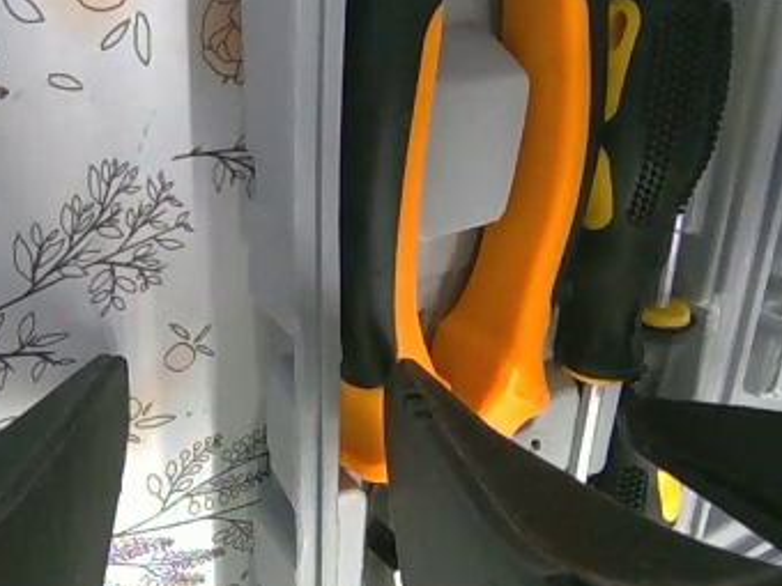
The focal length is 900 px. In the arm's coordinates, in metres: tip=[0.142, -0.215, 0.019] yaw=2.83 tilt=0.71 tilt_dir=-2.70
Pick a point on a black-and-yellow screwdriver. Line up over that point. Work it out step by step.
Black-and-yellow screwdriver: at (668, 17)
Where the gripper would land: (211, 344)
Error right in the picture ≈ 0.076 m
Error up in the picture ≈ 0.055 m
Picture right, in the arm's axes = (cos(yaw), sin(yaw)) = (cos(2.83), sin(2.83)) = (-0.952, 0.307)
Picture up, in the arm's axes = (-sin(yaw), cos(yaw)) = (-0.307, -0.952)
Move = error right * picture right + error up * picture up = 0.076 * (-0.952, 0.307) + 0.055 * (-0.307, -0.952) = (-0.089, -0.029) m
Target = tip + move = (0.142, -0.215) + (-0.089, -0.029) = (0.053, -0.244) m
Length of the move = sqrt((-0.089)^2 + (-0.029)^2) = 0.094 m
Lined up to begin with (within 0.02 m)? 0.094 >= 0.02, so no
